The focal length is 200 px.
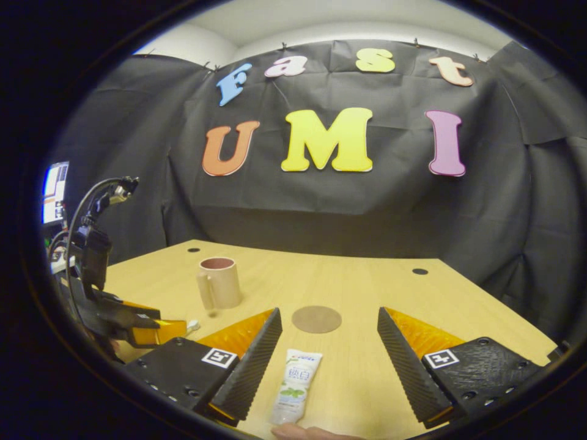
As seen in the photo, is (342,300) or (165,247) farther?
(165,247)

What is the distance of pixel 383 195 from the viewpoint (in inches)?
24.57

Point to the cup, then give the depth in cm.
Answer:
(219, 283), 35.2 cm

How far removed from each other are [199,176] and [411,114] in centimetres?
103.3

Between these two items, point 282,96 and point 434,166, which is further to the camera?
point 282,96

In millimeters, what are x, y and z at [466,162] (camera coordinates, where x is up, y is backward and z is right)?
(249, -474, 605)

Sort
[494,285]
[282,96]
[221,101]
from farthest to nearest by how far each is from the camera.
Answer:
1. [221,101]
2. [282,96]
3. [494,285]

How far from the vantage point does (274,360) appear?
0.709 feet

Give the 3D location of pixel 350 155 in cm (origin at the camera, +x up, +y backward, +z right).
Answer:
(27.6, -67.9, 20.1)

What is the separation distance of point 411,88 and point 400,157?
44.4cm

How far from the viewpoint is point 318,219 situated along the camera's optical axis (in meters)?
0.719

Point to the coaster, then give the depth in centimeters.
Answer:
(317, 319), 32.3 centimeters

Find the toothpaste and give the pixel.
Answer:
[295,386]

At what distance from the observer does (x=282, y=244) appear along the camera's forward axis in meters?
0.787

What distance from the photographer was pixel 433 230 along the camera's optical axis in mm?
578

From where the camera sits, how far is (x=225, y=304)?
0.358m

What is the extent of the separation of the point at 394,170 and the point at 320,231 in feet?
1.228

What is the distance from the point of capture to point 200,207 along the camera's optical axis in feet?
2.997

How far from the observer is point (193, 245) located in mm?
852

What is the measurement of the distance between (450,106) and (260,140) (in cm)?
85.4
